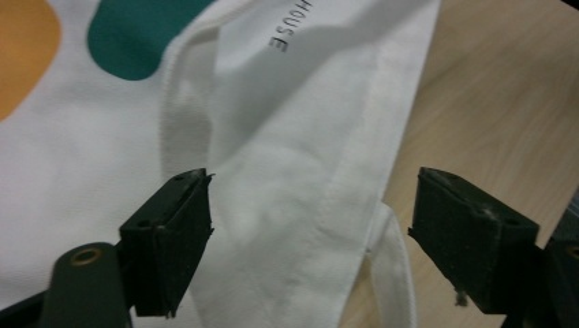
What's the z-distance of the spot at pixel 104,105 from the camera?
Answer:
Around 0.195m.
Less than 0.38m from the camera: is that where the spot at pixel 235,248 is? Write 1 for yes and 0 for no.
Answer:
1
Measure the spot at pixel 235,248 to the spot at pixel 464,100, straight line.
Answer:
About 0.240m apart.
Could you estimate how far the spot at pixel 23,99 is from the camera?
Answer:
0.186m.
how far is the spot at pixel 67,167 from the spot at pixel 290,134 in real life
Answer:
Approximately 0.131m.
If you measured from the camera, would the spot at pixel 464,100 or the spot at pixel 67,167 be closer?
Answer:
The spot at pixel 67,167, it seems.
